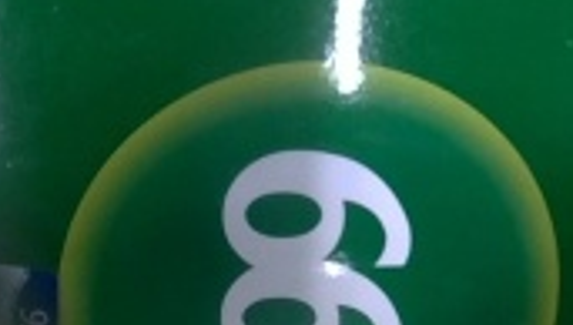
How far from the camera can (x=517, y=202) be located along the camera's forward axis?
78 millimetres

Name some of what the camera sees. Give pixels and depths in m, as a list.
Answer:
- green box (306, 242): 0.076 m

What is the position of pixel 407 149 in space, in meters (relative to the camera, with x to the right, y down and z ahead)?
(0.012, -0.001, 0.075)

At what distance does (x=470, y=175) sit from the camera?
0.251 feet

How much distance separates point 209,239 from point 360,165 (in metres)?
0.017

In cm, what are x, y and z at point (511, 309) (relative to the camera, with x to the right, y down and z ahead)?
(2.4, 1.6, 8.1)

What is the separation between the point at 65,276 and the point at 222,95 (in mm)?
26

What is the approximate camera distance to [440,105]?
0.075m

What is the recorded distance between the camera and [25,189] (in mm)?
75

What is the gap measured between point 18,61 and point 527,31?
0.051 m

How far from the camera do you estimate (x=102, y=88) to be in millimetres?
73

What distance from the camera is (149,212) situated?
0.075 meters

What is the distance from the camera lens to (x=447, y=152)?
0.248 feet

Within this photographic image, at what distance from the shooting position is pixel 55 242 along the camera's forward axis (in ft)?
0.251
